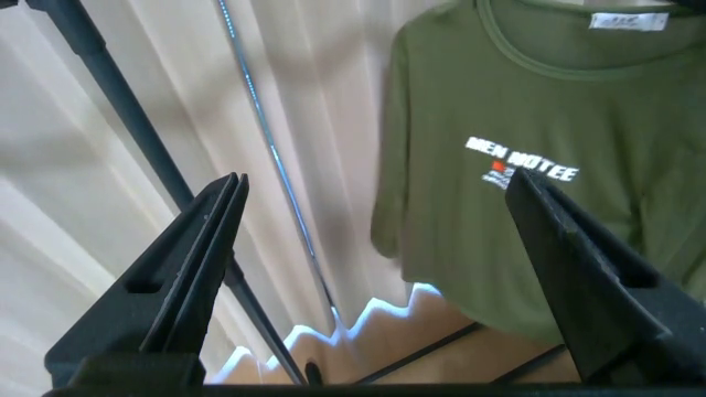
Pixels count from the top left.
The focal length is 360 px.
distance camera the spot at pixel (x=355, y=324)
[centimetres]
approximately 113.6 cm
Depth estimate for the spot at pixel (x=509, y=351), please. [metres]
approximately 1.048 m
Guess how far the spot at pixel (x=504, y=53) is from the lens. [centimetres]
approximately 37.1 cm
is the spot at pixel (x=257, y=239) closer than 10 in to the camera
nope
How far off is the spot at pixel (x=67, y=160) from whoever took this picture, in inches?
approximately 19.8 in
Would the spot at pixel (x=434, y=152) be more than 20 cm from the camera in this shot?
yep
